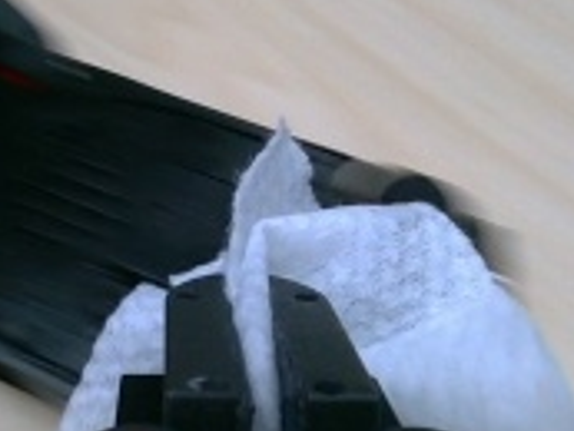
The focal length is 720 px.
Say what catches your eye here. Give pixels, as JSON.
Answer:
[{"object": "white wipe", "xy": [413, 296]}]

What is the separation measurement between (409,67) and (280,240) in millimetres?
155

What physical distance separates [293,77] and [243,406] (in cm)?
16.4

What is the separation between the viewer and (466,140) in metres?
0.213

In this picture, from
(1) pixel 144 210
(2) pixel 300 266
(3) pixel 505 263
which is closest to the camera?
(2) pixel 300 266

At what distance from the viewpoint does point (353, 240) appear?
3.51 inches

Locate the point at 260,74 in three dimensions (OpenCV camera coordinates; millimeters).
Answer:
(-9, -42, 224)

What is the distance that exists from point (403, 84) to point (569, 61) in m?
0.054

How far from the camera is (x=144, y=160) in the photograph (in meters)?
0.158

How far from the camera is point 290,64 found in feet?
0.749

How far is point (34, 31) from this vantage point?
0.555 feet

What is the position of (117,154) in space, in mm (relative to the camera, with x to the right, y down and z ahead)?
(-38, -14, 161)

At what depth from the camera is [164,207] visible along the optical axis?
14.8cm

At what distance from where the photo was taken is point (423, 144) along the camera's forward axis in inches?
8.27

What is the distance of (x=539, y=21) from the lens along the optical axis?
255 millimetres

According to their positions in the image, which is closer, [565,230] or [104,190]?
[104,190]

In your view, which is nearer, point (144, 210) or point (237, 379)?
point (237, 379)

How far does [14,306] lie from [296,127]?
0.329ft
